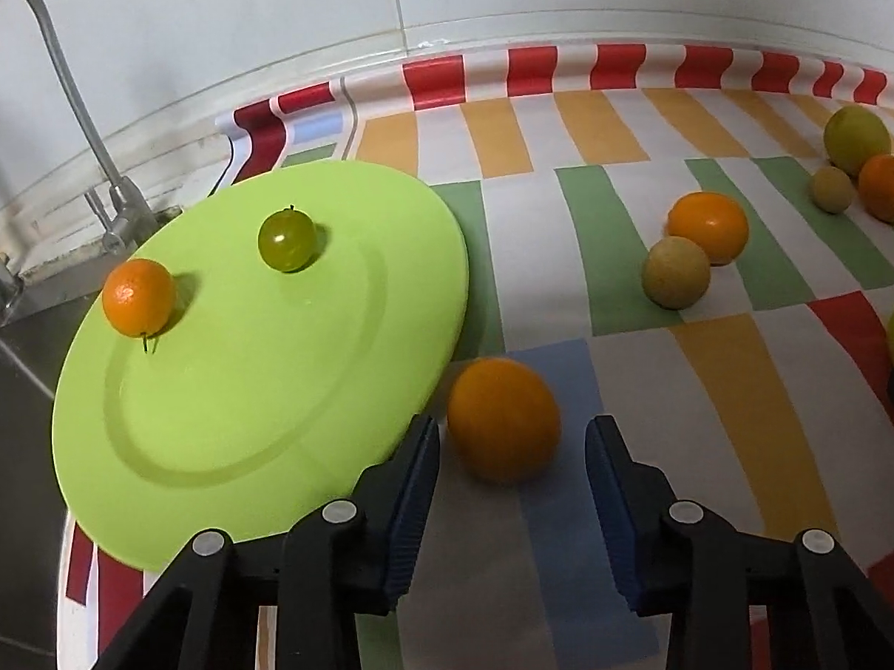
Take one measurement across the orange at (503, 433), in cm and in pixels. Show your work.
True span ~ 3.7 cm
Edges: (503, 357), (503, 486)
Apparent span = 486 - 357 = 129 px
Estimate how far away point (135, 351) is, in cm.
16.5
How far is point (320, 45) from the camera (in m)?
0.27
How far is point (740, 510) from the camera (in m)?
0.12
